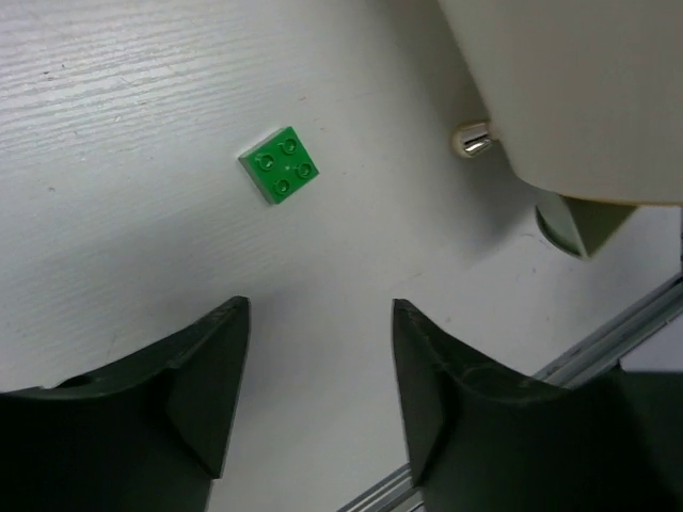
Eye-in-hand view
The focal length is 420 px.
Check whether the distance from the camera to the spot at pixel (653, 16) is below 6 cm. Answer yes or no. no
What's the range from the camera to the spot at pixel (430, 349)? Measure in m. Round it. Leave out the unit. 0.09
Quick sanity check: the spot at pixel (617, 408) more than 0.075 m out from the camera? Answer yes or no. no
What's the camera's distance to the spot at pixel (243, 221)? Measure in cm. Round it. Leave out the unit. 25
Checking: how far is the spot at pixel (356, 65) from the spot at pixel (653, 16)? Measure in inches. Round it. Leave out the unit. 6
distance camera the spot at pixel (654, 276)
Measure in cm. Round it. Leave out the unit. 46
